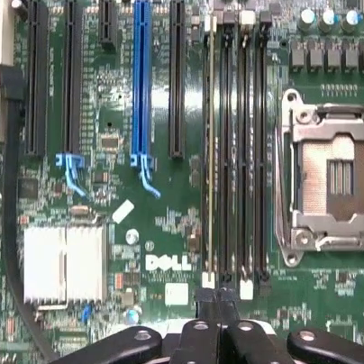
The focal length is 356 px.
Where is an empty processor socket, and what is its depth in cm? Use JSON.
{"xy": [344, 178], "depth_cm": 20.6}
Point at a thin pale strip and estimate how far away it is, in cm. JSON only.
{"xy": [211, 151], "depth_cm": 20.5}
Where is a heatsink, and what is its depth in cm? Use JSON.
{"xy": [62, 263], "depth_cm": 19.7}
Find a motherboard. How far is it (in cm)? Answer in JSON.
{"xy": [124, 232], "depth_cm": 20.7}
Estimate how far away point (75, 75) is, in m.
0.206
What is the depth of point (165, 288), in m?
0.206
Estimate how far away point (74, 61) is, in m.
0.206
